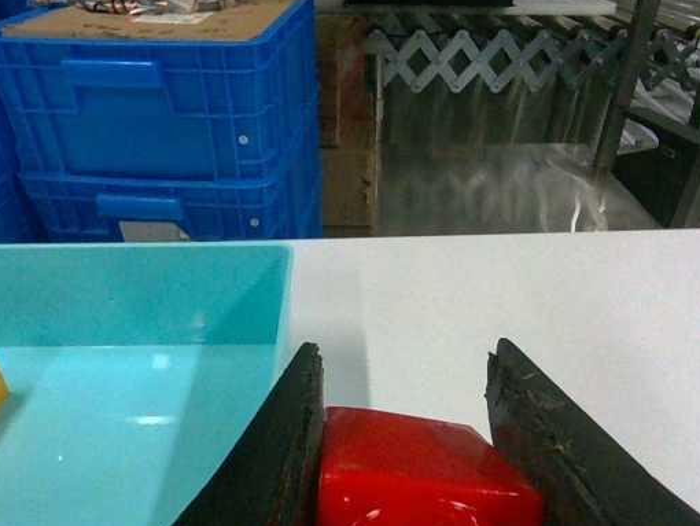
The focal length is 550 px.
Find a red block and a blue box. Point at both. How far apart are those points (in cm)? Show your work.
Red block: at (416, 490), depth: about 7.5 cm
Blue box: at (139, 353), depth: about 46.2 cm
Gap in the image plane: about 19.4 cm
Depth gap = 46.2 - 7.5 = 38.7 cm
Total distance = sqrt(gap in the image plane^2 + depth gap^2) = sqrt(19.4^2 + 38.7^2) = 43.3 cm
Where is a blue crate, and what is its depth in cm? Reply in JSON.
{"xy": [190, 111], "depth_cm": 59.8}
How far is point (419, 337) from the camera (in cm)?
49.4
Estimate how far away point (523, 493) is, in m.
0.078
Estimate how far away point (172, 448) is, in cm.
38.6
